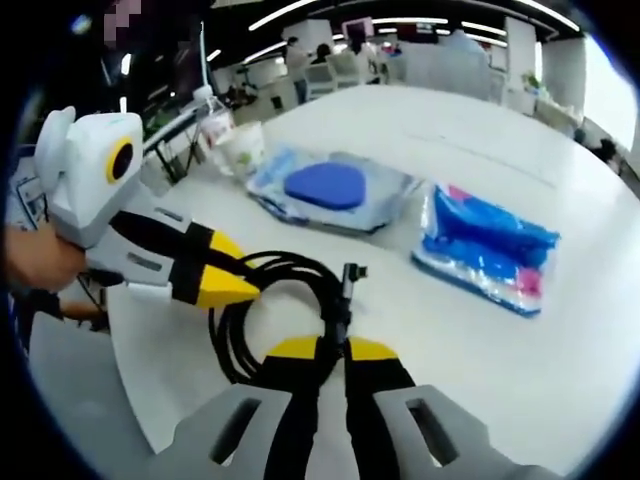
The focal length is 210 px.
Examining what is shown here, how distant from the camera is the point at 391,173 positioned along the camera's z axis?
0.234 m

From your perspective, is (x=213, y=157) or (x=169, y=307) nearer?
(x=169, y=307)

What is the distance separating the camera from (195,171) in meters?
0.432

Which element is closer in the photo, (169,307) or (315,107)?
(169,307)

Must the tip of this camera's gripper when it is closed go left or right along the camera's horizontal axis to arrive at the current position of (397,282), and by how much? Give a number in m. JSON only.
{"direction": "right", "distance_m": 0.041}

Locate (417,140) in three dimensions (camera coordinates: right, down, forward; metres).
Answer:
(0.148, -0.175, 0.307)

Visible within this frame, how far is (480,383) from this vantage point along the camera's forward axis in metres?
0.092

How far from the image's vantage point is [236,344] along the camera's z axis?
0.136 metres

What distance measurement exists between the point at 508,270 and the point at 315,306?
165 millimetres

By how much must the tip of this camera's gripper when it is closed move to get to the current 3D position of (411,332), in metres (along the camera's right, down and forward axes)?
(0.045, 0.006, 0.003)

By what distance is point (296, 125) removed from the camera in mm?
464

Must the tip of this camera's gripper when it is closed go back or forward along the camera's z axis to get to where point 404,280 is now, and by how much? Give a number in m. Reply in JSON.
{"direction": "forward", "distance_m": 0.030}

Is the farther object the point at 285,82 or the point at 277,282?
the point at 285,82

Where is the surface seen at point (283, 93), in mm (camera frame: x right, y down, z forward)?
(-927, -3005, 3397)

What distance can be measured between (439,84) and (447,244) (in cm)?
109.3

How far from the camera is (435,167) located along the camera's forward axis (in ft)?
0.816

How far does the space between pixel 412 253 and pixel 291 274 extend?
101 mm

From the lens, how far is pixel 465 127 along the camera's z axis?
0.335 m

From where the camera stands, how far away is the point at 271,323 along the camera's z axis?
154mm

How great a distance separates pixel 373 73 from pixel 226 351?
2789mm

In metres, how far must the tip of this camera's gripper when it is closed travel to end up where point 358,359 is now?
0.046

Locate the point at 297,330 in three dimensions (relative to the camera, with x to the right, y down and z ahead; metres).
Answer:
(-0.024, 0.064, 0.147)

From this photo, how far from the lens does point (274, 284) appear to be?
0.580ft

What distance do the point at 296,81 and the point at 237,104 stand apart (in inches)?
99.59

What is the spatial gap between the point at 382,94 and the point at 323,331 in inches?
29.95

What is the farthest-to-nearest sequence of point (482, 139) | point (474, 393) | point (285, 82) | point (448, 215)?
point (285, 82) → point (482, 139) → point (448, 215) → point (474, 393)

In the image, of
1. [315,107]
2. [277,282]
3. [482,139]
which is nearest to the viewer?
[277,282]
